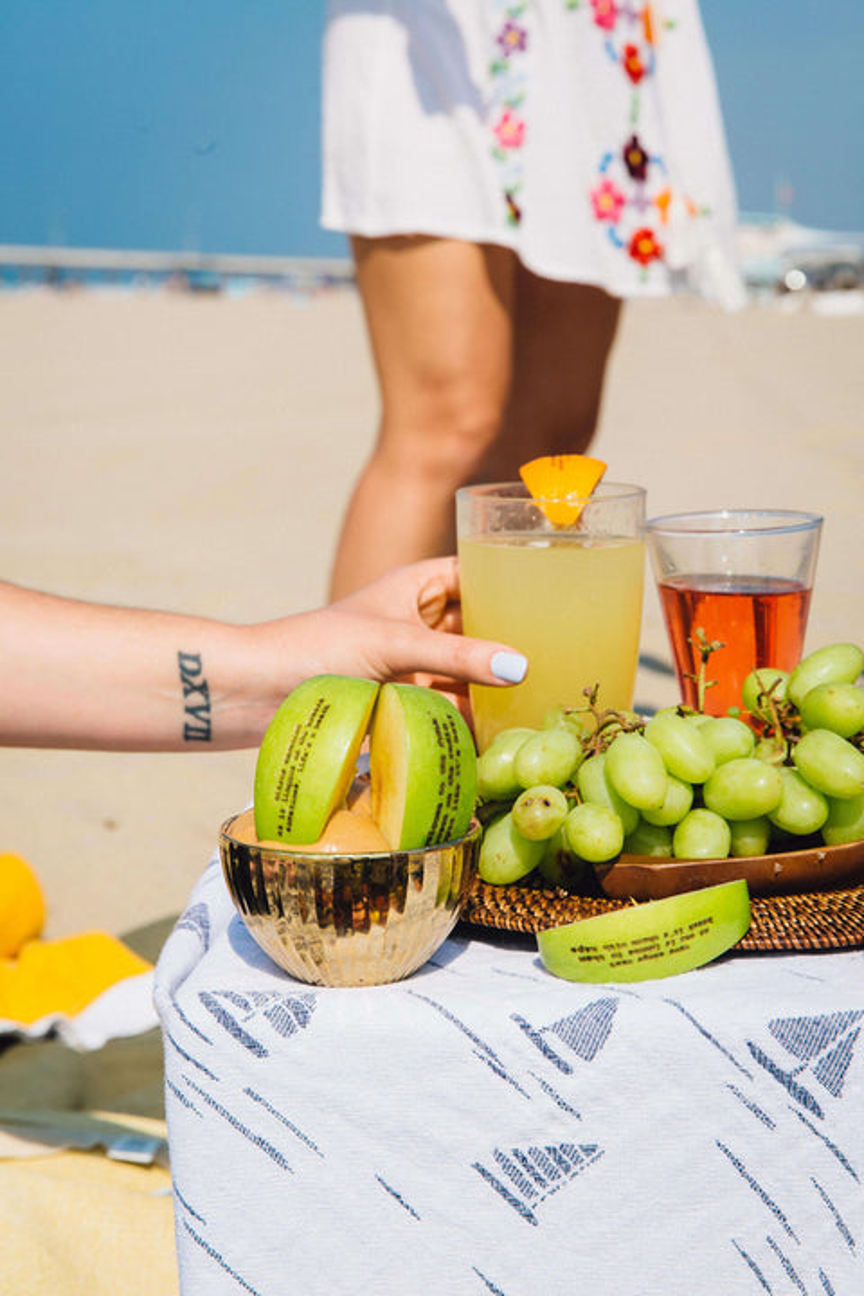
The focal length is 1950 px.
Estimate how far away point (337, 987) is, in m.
0.771
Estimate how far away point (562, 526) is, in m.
0.997
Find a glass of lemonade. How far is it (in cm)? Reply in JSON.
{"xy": [553, 598], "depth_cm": 99.7}
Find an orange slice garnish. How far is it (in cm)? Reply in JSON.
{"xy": [562, 485], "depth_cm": 99.0}
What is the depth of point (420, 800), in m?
0.765
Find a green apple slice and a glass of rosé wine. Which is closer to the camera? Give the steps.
Green apple slice: pixel (648, 936), depth ≈ 75.9 cm
Glass of rosé wine: pixel (733, 593), depth ≈ 99.1 cm
Compare the depths: 75.9 < 99.1
Closer to the camera: green apple slice
